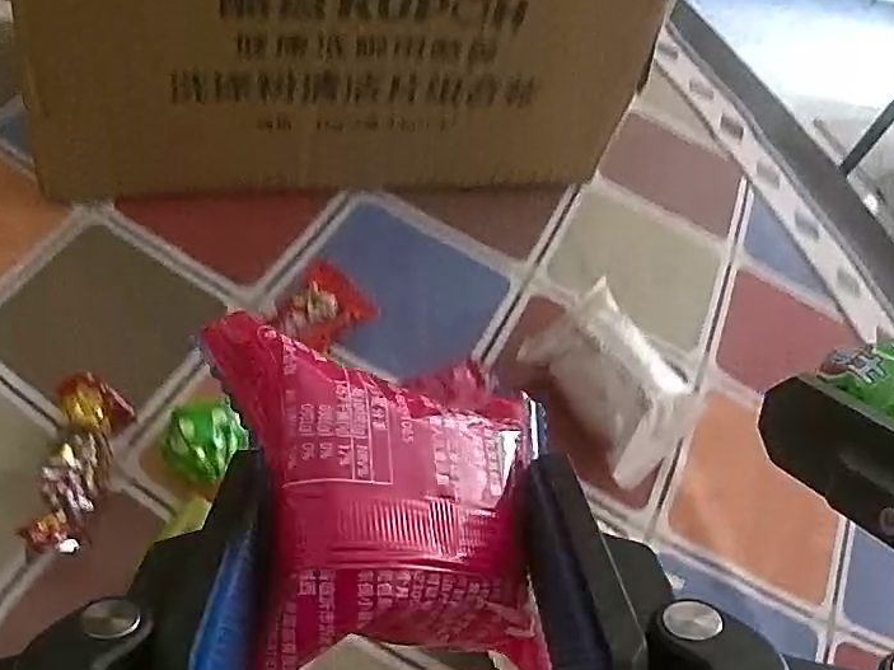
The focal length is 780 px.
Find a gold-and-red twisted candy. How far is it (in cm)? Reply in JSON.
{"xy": [73, 468], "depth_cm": 19.4}
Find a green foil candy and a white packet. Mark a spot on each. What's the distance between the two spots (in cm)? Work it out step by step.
Green foil candy: pixel (206, 439), depth ~ 20.4 cm
White packet: pixel (613, 379), depth ~ 23.9 cm
Difference in the image plane ~ 12.0 cm
Depth difference = 23.9 - 20.4 = 3.5 cm
Distance = sqrt(difference in the image plane**2 + depth difference**2) = sqrt(12.0**2 + 3.5**2) = 12.5 cm
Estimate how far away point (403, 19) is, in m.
0.246
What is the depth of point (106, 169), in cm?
26.9
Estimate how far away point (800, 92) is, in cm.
199.0
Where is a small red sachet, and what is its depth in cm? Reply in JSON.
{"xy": [327, 303], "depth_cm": 25.1}
